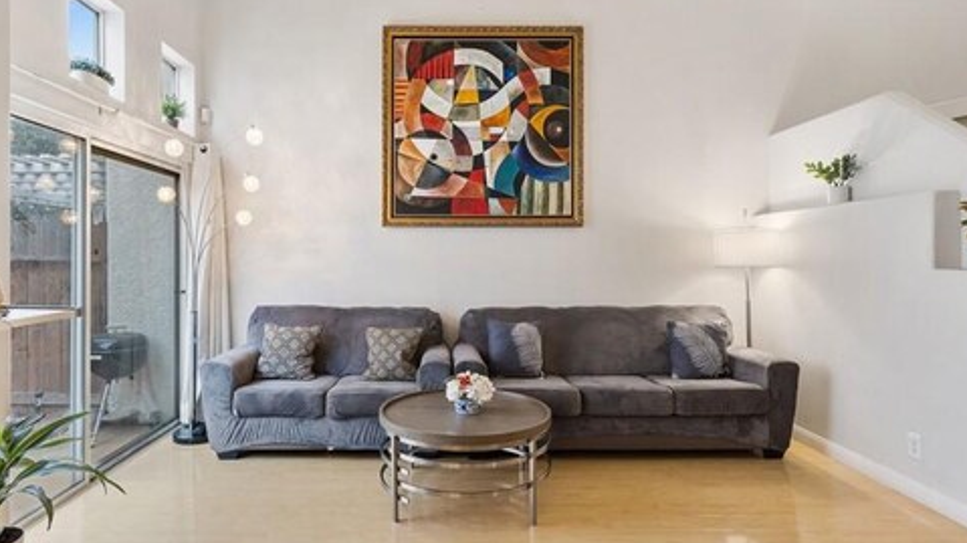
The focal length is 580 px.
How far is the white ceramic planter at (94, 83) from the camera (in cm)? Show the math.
Edges: (69, 70), (111, 92)
True size ≈ 26.1 cm
Size in the image = √((111 − 69)² + (92 − 70)²) = 47 px
Distance from the camera = focal length × true size ÷ size in the image = 580 × 26.1 ÷ 47 = 322.1 cm
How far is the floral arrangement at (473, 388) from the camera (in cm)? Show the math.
Edges: (445, 386), (496, 389)
True size ≈ 26.4 cm
Size in the image = √((496 − 445)² + (389 − 386)²) = 51 px
Distance from the camera = focal length × true size ÷ size in the image = 580 × 26.4 ÷ 51 = 300.2 cm
